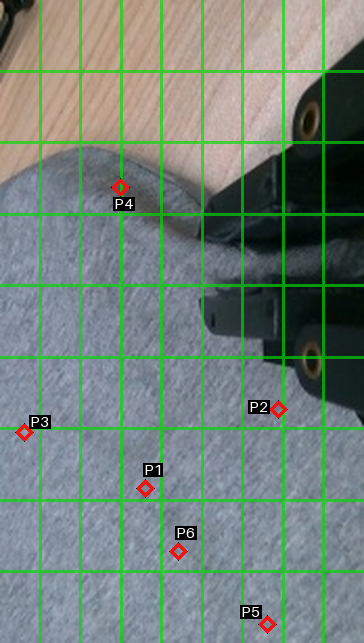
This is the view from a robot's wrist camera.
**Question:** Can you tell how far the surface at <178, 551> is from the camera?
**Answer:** 11.7 centimeters

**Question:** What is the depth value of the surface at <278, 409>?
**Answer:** 9.7 centimeters

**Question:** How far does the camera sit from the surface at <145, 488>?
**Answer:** 12.0 centimeters

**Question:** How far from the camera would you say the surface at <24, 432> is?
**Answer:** 14.4 centimeters

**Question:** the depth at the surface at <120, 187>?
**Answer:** 9.9 centimeters

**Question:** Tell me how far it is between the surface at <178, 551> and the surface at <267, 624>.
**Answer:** 2.6 centimeters

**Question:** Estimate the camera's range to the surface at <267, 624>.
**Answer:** 10.6 centimeters

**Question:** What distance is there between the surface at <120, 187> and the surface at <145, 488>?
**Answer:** 7.6 centimeters

